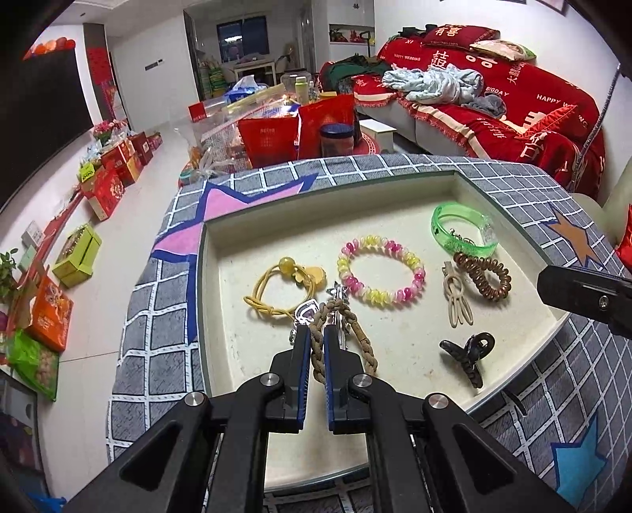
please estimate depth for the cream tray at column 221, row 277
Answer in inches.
8.0
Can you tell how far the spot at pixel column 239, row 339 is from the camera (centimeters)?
16.5
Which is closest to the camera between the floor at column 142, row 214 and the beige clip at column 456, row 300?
beige clip
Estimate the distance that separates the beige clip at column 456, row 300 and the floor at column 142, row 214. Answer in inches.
71.2
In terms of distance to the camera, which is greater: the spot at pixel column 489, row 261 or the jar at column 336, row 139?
jar at column 336, row 139
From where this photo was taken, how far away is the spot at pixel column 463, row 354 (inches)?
5.2
